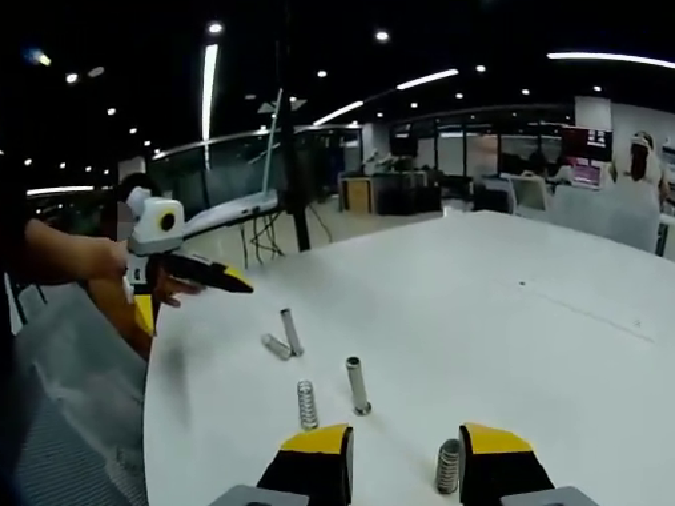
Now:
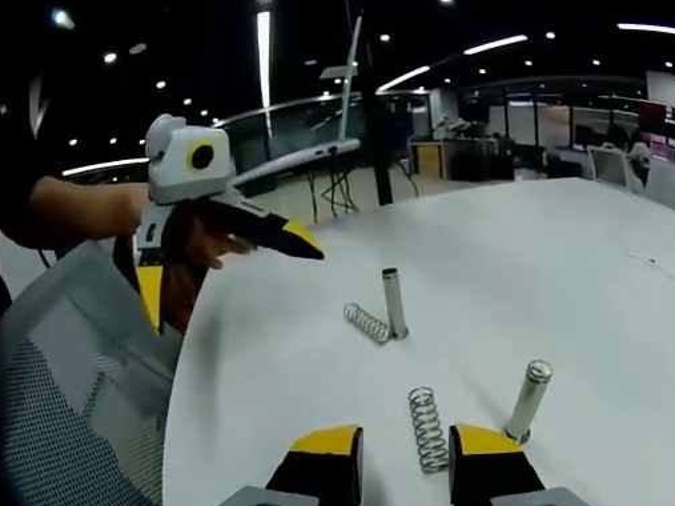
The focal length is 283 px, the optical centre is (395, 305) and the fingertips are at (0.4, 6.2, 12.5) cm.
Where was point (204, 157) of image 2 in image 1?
[168, 222]
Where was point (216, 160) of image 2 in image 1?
[176, 224]
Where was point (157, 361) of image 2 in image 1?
[130, 384]
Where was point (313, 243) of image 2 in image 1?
[246, 282]
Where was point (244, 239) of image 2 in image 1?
[195, 281]
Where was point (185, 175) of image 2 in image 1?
[156, 235]
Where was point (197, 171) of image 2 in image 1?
[164, 232]
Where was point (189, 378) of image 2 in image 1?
[161, 391]
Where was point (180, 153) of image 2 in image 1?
[152, 219]
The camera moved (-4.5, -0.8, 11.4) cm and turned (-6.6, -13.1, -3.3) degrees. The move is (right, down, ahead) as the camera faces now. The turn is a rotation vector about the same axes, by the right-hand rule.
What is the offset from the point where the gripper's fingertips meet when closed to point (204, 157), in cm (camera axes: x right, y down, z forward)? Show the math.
In image 1: (168, 222)
Lens distortion: too large to triangulate
Depth: about 17.3 cm
Right of the camera: about -16.1 cm
Down from the camera: about -12.4 cm
From the fingertips = (right, down, depth) - fingertips = (-16.1, -12.4, 17.3) - (0.4, 6.2, 12.5) = (-16.5, -18.6, 4.8) cm
Would the fingertips close on that exact spot? no
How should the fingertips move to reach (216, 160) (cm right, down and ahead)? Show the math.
In image 1: (176, 224)
Lens distortion: too large to triangulate
Depth: about 18.5 cm
Right of the camera: about -15.6 cm
Down from the camera: about -12.6 cm
From the fingertips = (right, down, depth) - fingertips = (-15.6, -12.6, 18.5) - (0.4, 6.2, 12.5) = (-16.0, -18.8, 6.0) cm
Would the fingertips close on that exact spot? no
